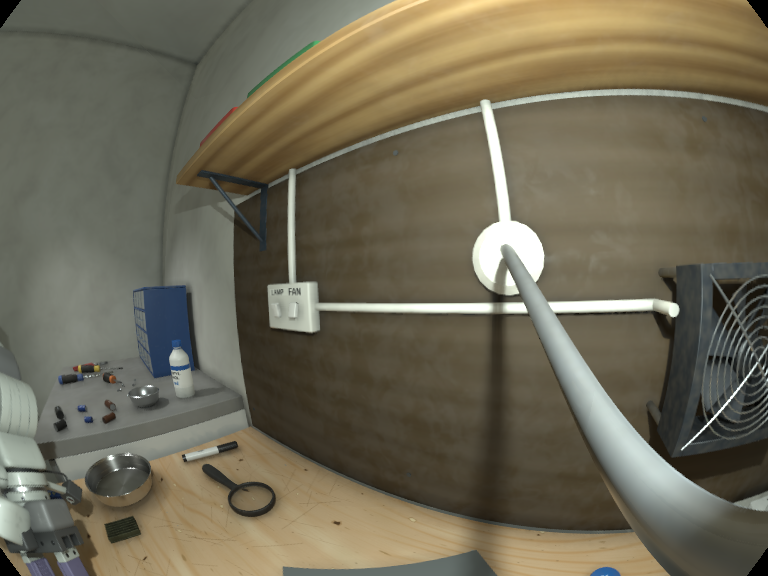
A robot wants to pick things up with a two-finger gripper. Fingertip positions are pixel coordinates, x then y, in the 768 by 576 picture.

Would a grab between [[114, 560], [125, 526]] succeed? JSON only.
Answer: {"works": false, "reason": "finger_hits_object"}

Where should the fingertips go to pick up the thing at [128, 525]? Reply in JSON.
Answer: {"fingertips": [[118, 548], [128, 515]]}

